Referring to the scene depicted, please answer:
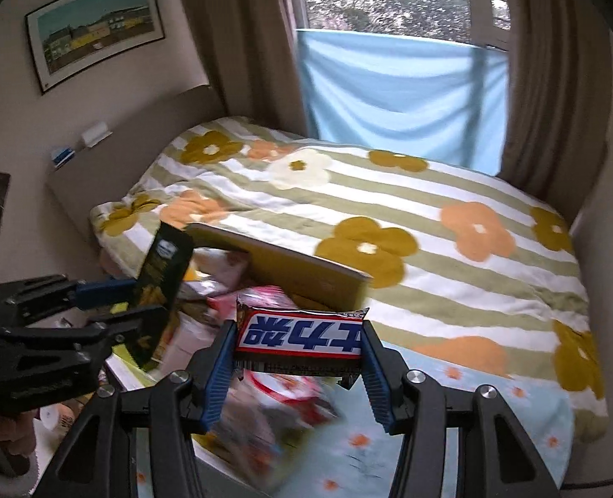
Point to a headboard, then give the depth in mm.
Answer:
[125, 150], 843 mm

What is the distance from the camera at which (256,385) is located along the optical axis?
6.16 inches

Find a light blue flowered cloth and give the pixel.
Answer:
(477, 465)

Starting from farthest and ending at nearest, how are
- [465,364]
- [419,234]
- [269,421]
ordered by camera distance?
[419,234] > [465,364] > [269,421]

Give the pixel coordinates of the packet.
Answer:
(164, 277)

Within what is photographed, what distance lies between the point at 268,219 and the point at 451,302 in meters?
0.540

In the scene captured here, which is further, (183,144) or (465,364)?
(183,144)

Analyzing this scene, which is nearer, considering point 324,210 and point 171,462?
point 171,462

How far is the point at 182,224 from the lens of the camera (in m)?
0.733

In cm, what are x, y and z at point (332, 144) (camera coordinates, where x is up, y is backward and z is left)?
(44.5, -103.7, -11.4)

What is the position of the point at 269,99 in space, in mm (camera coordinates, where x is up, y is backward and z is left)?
(777, -1180, 183)

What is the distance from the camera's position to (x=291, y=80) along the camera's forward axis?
106.6 cm

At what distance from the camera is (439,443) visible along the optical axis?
1.79 inches

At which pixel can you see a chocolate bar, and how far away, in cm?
[300, 337], 10.6 cm

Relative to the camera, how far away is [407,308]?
504 mm

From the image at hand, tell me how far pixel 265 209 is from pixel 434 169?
60.6cm

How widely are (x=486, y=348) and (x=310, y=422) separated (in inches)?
16.26

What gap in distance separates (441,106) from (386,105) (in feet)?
0.833

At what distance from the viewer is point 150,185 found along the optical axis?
0.873m

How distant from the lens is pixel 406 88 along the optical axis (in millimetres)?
928

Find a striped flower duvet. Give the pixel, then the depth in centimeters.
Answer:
(379, 200), 74.5 centimeters

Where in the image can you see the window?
(400, 4)

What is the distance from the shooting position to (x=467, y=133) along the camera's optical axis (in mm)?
919
